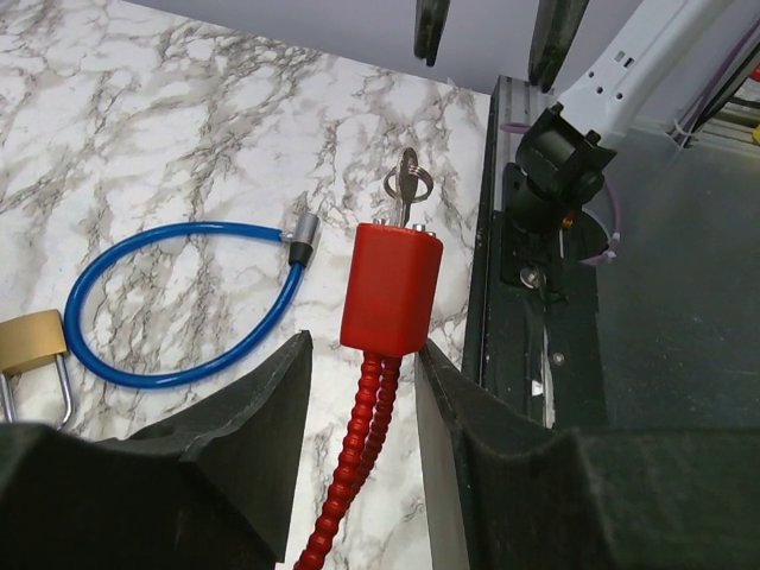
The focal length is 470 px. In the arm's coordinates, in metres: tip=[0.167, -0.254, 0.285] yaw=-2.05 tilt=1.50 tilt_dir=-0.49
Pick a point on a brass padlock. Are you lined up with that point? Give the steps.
Brass padlock: at (32, 343)
Going straight down, the gripper lands at: (363, 349)
Error right in the picture ≈ -0.257 m
Error up in the picture ≈ 0.119 m
Picture right, in the arm's axes = (cos(yaw), sin(yaw)) = (cos(-2.05), sin(-2.05)) = (-0.461, -0.887)
Picture up, in the arm's axes = (-sin(yaw), cos(yaw)) = (0.887, -0.461)
Move = error right * picture right + error up * picture up = -0.257 * (-0.461, -0.887) + 0.119 * (0.887, -0.461) = (0.224, 0.173) m
New position = tip + move = (0.167, -0.254) + (0.224, 0.173) = (0.391, -0.081) m
Distance to move = sqrt(0.224^2 + 0.173^2) = 0.283 m
Lined up (within 0.02 m)? 0.283 >= 0.02, so no
